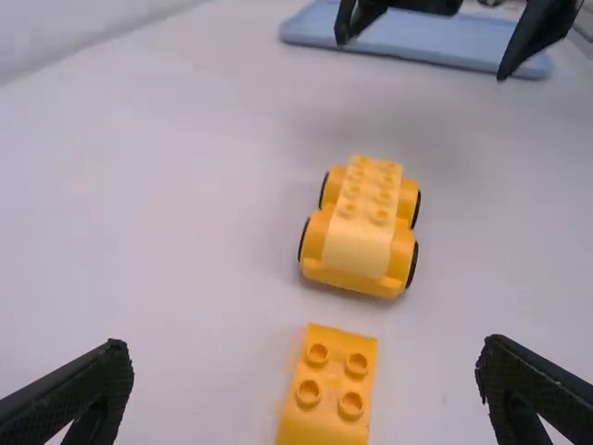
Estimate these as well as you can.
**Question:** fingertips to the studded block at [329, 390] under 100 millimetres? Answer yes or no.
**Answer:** Yes

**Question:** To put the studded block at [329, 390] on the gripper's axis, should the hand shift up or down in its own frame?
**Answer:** Down

